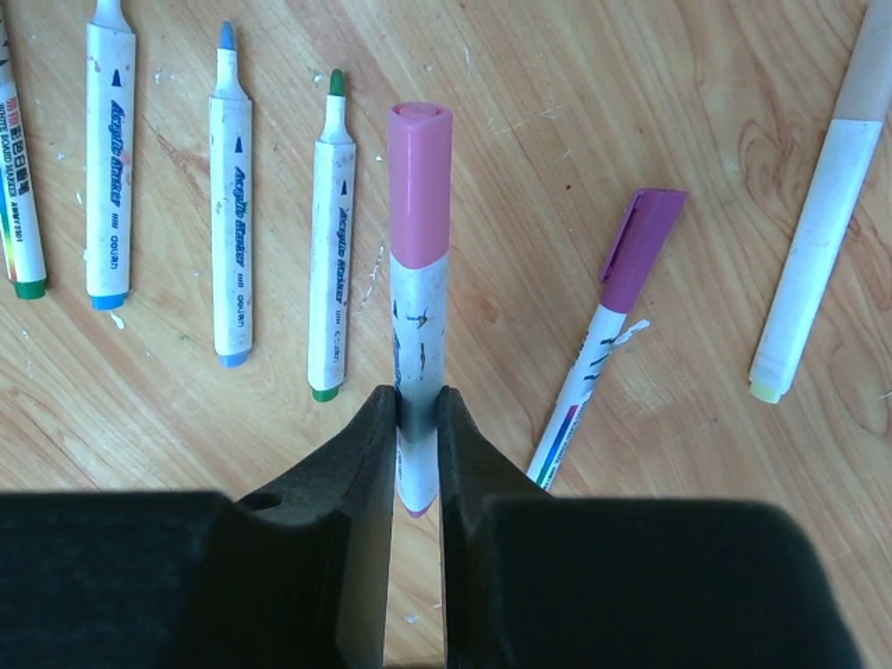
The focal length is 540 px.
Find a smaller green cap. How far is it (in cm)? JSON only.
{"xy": [25, 289], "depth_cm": 19.2}
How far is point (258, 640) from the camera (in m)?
0.046
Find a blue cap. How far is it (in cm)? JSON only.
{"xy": [106, 303], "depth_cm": 19.1}
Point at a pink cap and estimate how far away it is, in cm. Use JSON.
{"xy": [420, 149], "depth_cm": 9.6}
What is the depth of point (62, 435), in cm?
23.1
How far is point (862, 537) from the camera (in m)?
0.222
